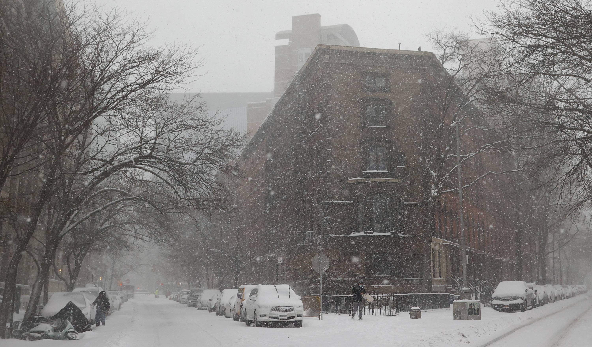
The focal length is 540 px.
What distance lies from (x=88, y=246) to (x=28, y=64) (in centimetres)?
2153

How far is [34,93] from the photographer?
13.8 metres

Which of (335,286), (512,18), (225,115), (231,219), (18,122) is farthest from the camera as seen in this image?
(335,286)

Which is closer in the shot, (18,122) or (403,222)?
(18,122)

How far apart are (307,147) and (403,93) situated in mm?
7936

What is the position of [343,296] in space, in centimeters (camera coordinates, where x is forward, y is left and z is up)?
(2870, -251, -655)

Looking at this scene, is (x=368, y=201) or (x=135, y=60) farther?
(x=368, y=201)

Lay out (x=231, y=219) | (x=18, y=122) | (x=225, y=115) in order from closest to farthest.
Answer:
1. (x=18, y=122)
2. (x=225, y=115)
3. (x=231, y=219)

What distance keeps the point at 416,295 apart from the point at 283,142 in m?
22.9

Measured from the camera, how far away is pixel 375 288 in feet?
112

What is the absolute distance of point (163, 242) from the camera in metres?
31.0

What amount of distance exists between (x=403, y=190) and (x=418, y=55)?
33.2 feet

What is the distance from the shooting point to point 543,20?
14.6m

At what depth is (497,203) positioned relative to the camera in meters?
63.8

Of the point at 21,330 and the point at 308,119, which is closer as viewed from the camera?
the point at 21,330

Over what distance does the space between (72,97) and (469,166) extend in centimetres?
4305

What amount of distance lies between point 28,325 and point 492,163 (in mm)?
55597

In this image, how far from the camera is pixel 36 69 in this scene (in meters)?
12.2

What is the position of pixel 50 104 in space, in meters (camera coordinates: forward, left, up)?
(14.59, 6.66, 1.87)

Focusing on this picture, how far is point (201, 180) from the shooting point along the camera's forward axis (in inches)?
739

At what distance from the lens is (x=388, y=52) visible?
1515 inches

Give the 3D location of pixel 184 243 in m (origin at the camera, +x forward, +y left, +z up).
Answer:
(57.12, 11.89, -7.43)

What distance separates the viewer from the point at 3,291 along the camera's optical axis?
19047 millimetres
